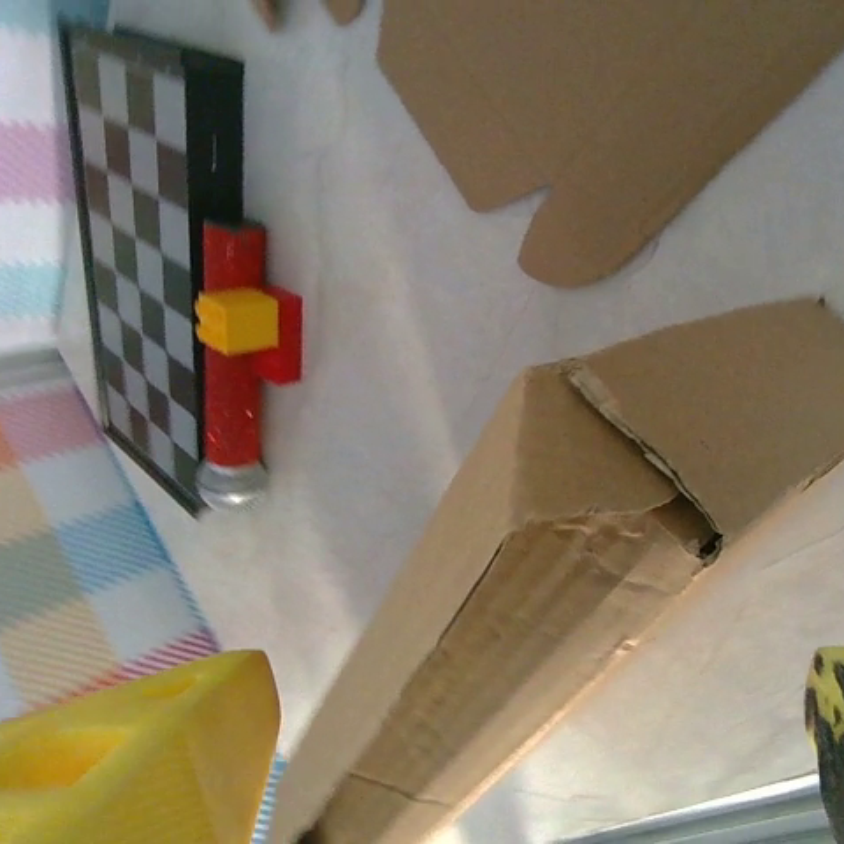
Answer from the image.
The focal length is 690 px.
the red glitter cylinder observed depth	0.462 m
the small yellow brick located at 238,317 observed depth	0.445 m
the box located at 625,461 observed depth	0.142 m
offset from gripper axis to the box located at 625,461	right 0.018 m, up 0.003 m
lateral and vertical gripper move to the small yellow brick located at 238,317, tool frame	left 0.191 m, down 0.062 m
